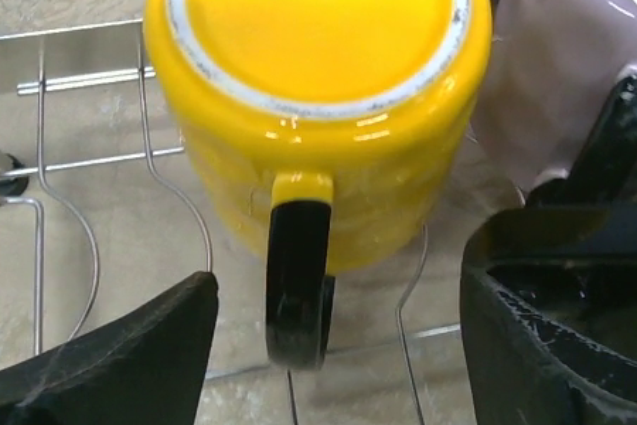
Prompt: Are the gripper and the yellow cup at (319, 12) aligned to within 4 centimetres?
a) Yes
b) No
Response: b

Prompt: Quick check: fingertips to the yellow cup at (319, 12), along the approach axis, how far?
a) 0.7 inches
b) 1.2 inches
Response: b

